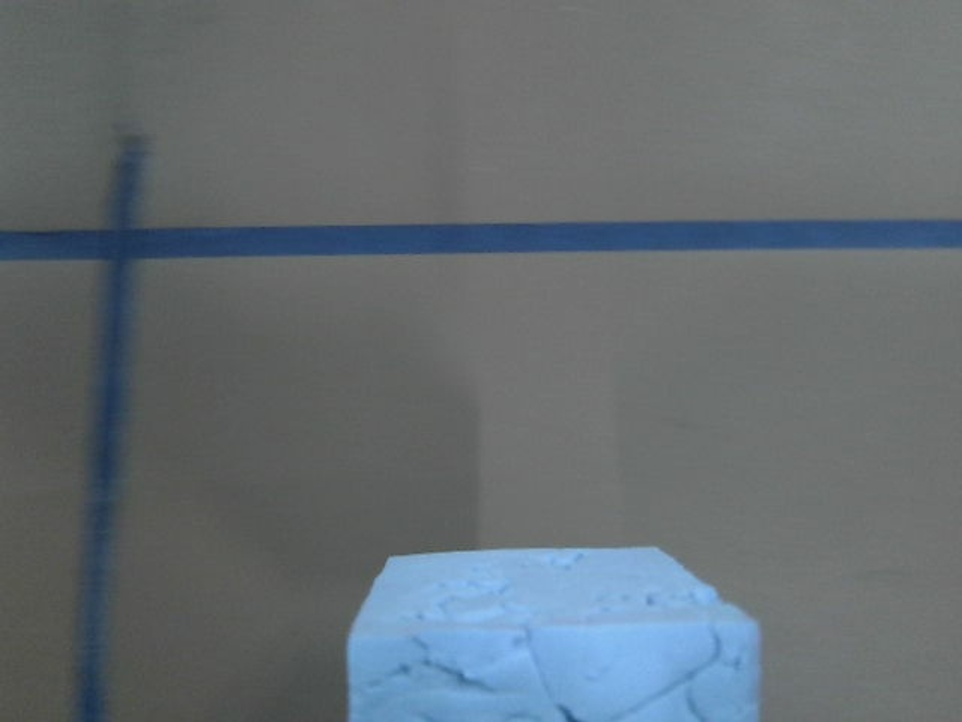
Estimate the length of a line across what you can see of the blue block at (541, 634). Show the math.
Physical span ≈ 7.7 cm
Edges: (349, 634), (759, 634)
Span in pixels = 759 − 349 = 410 px
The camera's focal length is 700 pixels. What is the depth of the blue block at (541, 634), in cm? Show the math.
Depth = focal length × physical span ÷ span in pixels = 700 × 7.7 ÷ 410 = 13.1 cm
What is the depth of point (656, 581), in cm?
15.7
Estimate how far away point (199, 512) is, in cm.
22.9
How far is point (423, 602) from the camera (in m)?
0.144
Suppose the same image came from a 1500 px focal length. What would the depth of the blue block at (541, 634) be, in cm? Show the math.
Depth = focal length × physical span ÷ span in pixels = 1500 × 7.7 ÷ 410 = 28.2 cm
